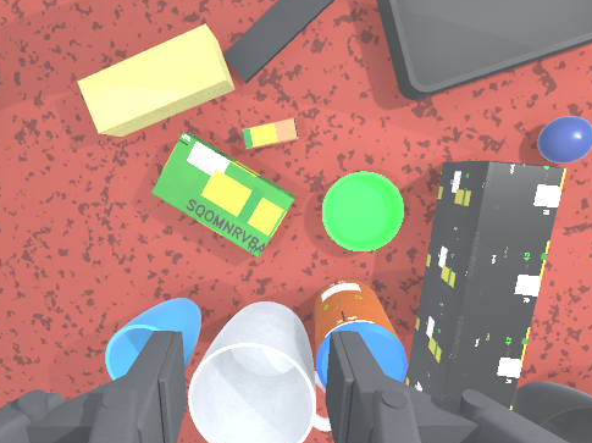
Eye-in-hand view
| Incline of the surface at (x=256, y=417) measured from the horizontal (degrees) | 88 |
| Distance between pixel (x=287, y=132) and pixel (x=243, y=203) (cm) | 8 |
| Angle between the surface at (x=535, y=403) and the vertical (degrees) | 11 |
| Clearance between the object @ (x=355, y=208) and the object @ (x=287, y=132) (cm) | 5 |
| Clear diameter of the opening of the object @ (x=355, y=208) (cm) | 7 |
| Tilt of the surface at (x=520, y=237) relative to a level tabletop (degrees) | 0 |
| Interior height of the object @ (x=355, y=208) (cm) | 2 |
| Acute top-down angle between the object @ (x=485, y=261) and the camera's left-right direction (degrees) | 84 |
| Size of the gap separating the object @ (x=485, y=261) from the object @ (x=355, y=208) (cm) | 3 |
